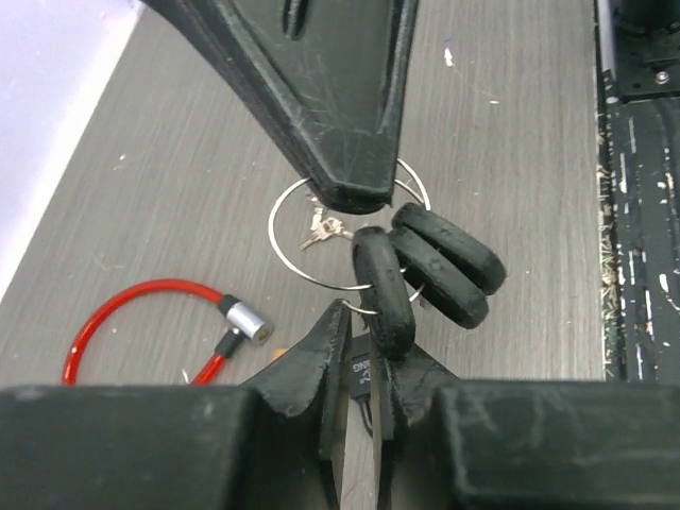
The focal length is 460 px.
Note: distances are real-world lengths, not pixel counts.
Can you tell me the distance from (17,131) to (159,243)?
0.300 m

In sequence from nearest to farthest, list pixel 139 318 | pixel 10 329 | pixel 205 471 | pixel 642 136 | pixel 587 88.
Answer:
pixel 205 471 → pixel 642 136 → pixel 587 88 → pixel 139 318 → pixel 10 329

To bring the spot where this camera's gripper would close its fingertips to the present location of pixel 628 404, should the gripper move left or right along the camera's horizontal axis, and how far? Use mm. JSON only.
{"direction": "right", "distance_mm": 16}

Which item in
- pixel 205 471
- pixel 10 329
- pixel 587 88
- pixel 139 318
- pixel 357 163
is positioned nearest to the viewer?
pixel 205 471

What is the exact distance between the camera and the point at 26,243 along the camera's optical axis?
654mm

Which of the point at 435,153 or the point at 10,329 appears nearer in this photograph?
the point at 435,153

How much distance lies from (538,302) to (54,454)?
0.384 m

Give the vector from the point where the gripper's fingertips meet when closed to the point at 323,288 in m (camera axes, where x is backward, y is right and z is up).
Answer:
(-0.300, -0.021, -0.014)

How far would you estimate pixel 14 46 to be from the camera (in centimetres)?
65.4

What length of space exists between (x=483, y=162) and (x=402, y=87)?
38.1 cm

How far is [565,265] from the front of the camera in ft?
1.226

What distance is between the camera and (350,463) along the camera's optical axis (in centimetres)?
37.1

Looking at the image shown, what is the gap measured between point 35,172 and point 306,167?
0.738 meters

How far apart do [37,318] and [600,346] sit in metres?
0.618

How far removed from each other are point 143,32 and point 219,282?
53.2 cm

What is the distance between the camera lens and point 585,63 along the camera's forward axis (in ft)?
1.475

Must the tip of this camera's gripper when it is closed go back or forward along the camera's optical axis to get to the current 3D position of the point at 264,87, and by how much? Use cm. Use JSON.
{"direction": "back", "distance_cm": 6.3}

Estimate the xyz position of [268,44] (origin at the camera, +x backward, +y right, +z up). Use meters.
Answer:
(-0.086, -0.013, 0.039)

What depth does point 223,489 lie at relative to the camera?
32 millimetres

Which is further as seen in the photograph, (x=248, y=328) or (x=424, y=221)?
(x=248, y=328)

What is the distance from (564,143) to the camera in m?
0.421

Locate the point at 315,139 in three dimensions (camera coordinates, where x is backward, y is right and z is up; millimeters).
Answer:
(-83, -4, 21)

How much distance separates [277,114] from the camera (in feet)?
0.286

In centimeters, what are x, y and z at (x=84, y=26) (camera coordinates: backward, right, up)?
(-74.8, -40.5, 36.4)

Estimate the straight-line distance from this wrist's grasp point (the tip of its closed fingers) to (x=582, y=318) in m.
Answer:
0.277

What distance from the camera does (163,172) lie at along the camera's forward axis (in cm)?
61.2

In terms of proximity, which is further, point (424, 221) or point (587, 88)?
point (587, 88)
